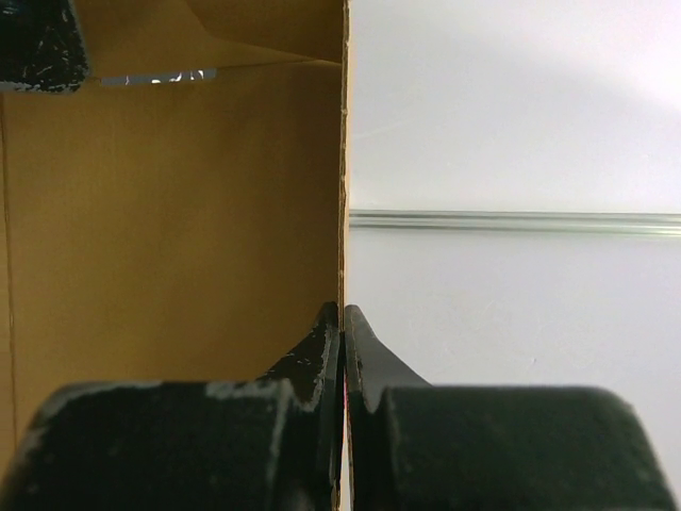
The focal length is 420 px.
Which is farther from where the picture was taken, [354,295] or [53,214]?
[354,295]

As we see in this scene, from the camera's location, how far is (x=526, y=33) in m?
0.498

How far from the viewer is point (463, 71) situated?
0.552 metres

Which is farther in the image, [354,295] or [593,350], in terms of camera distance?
[354,295]

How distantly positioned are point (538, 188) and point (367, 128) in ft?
0.985

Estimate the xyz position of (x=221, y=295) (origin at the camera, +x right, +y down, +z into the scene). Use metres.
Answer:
(-0.060, 0.017, 0.204)

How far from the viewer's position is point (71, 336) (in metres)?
0.211

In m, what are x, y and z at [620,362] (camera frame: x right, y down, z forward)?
(0.383, 0.142, 0.572)

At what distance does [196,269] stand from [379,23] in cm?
45.5

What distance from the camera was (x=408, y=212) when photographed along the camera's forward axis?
2.594ft

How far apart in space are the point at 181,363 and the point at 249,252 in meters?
0.066

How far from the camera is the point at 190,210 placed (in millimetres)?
205

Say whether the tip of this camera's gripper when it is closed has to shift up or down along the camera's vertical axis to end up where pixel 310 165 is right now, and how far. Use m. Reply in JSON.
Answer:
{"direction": "up", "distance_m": 0.064}

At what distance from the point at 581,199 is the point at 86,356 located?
72.1cm

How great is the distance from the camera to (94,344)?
21.0 centimetres

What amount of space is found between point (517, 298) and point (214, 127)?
1.917ft

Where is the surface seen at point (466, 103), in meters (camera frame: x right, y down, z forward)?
(0.173, -0.222, 0.588)

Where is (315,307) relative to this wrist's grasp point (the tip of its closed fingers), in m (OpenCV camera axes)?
(-0.012, 0.003, 0.051)

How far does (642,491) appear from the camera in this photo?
0.029 m

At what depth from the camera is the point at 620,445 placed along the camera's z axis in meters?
0.031

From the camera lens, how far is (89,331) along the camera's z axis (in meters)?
0.210

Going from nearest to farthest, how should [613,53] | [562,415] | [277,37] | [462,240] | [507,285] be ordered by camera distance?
[562,415], [277,37], [613,53], [507,285], [462,240]

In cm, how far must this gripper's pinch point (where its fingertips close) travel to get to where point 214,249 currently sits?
8.6

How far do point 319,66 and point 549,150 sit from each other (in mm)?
539

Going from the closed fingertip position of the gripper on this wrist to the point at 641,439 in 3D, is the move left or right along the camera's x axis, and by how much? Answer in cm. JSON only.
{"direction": "right", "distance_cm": 2.5}

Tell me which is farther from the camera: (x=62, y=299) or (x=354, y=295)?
(x=354, y=295)

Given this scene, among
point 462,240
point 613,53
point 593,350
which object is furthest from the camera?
point 462,240
